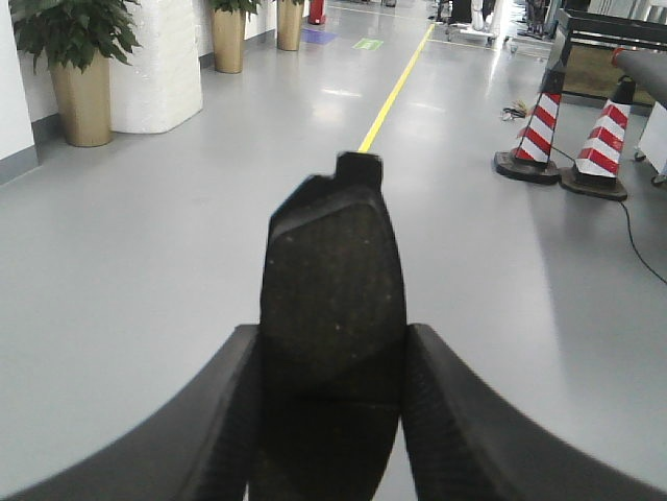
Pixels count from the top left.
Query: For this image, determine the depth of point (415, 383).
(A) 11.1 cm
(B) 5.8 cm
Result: (A)
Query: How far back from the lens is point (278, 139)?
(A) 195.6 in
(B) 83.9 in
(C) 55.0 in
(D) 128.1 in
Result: (D)
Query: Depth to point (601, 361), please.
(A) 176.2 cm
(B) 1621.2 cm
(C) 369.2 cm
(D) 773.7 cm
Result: (A)
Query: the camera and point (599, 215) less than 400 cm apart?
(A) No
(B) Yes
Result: (B)
